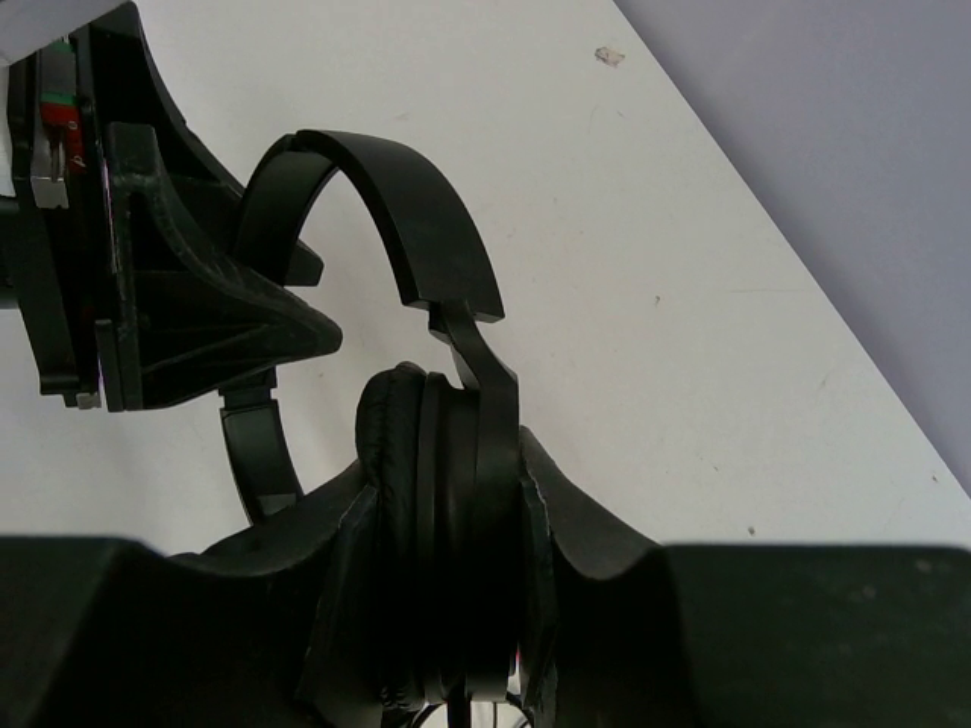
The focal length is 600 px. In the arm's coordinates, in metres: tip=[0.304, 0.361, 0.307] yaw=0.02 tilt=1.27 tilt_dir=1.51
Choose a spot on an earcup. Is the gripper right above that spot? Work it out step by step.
Earcup: at (389, 408)
Where the gripper would land: (460, 439)
Offset right in the image ~ -0.021 m
Offset up in the image ~ -0.002 m
Image right, in the arm's axes = (cos(yaw), sin(yaw)) = (cos(0.02), sin(0.02)) = (1.000, 0.020)
Image up, in the arm's axes = (-sin(yaw), cos(yaw)) = (-0.020, 1.000)
Move = offset right * image right + offset up * image up = -0.021 * (1.000, 0.020) + (-0.002) * (-0.020, 1.000) = (-0.021, -0.002) m
New position = tip + move = (0.304, 0.361) + (-0.021, -0.002) = (0.283, 0.359) m
Length of the move = sqrt((-0.021)**2 + (-0.002)**2) = 0.021 m
Lined up (within 0.02 m)? 0.021 >= 0.02, so no
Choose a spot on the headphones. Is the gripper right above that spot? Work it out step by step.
Headphones: at (436, 443)
Where the gripper would land: (460, 439)
Offset right in the image ~ -0.011 m
Offset up in the image ~ -0.009 m
Image right, in the arm's axes = (cos(yaw), sin(yaw)) = (cos(0.02), sin(0.02)) = (1.000, 0.020)
Image up, in the arm's axes = (-sin(yaw), cos(yaw)) = (-0.020, 1.000)
Move = offset right * image right + offset up * image up = -0.011 * (1.000, 0.020) + (-0.009) * (-0.020, 1.000) = (-0.011, -0.009) m
New position = tip + move = (0.304, 0.361) + (-0.011, -0.009) = (0.293, 0.352) m
Length of the move = sqrt((-0.011)**2 + (-0.009)**2) = 0.014 m
Lined up (within 0.02 m)? 0.014 < 0.02, so yes
